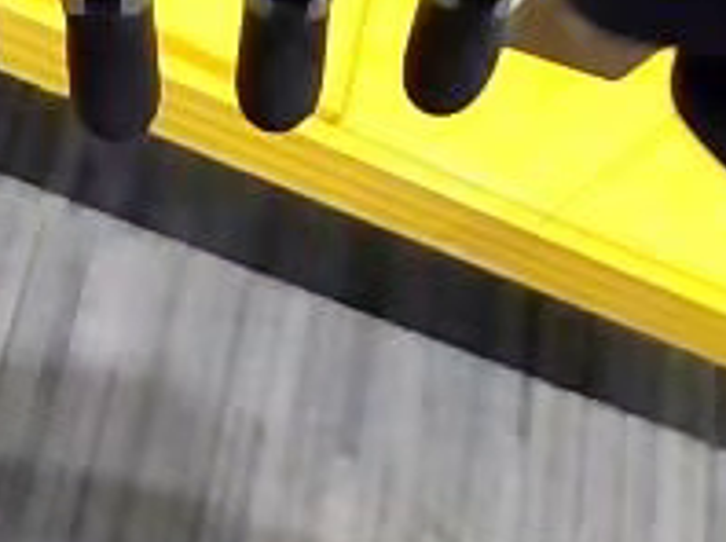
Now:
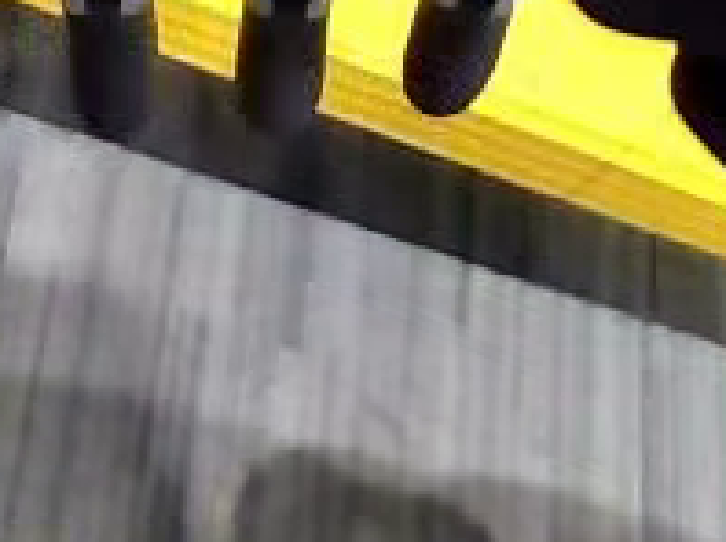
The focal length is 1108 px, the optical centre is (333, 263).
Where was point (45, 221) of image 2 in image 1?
[110, 315]
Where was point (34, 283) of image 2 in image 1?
[95, 376]
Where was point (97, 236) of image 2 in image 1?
[159, 332]
